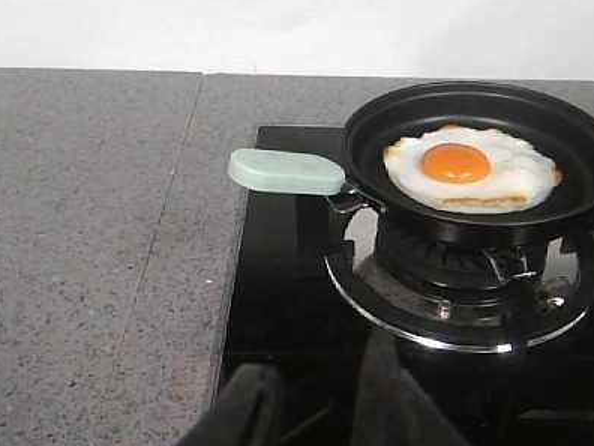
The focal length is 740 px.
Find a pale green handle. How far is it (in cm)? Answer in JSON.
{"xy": [263, 170], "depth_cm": 36.2}
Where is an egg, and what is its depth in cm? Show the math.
Location: (456, 168)
Opposite edges: (386, 168), (557, 168)
Apparent size = 557 − 386 = 171 px
Physical size ≈ 10.3 cm
Depth = focal length × physical size ÷ apparent size = 740 × 10.3 ÷ 171 = 44.6 cm
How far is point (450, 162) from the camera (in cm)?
44.1
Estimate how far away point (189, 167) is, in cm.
57.2
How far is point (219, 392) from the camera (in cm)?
40.2
